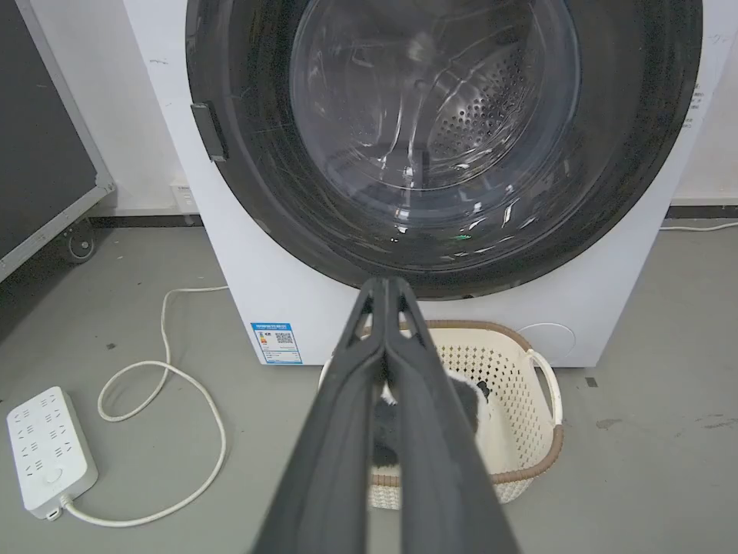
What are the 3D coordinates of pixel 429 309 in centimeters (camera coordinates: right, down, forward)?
(9.2, 5.1, 57.2)

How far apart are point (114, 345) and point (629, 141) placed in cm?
99.8

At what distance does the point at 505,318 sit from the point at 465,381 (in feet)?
0.391

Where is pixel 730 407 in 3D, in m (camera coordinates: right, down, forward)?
(0.615, 0.224, 0.578)

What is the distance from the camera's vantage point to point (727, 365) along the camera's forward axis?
0.638 meters

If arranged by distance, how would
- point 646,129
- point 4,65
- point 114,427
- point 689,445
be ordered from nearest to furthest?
point 646,129 → point 689,445 → point 114,427 → point 4,65

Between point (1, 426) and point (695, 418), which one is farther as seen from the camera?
point (1, 426)

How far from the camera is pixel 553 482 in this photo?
0.533m

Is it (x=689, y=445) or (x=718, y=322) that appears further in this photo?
(x=718, y=322)

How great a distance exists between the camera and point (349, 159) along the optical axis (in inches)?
18.77

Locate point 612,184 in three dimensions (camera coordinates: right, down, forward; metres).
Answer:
(0.260, -0.099, 0.378)

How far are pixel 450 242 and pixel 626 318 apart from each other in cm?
54.0

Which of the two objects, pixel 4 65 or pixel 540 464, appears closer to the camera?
pixel 540 464

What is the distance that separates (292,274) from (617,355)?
624mm

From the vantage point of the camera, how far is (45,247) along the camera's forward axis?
3.609ft

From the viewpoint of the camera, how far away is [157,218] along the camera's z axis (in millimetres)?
1231

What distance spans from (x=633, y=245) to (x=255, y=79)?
19.87 inches

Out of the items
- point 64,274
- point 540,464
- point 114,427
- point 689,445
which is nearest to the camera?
point 540,464

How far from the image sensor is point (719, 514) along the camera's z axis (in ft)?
1.533

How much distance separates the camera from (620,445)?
559mm

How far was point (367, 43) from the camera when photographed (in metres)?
0.393

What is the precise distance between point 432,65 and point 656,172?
0.865 feet

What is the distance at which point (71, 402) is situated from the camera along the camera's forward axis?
729 mm
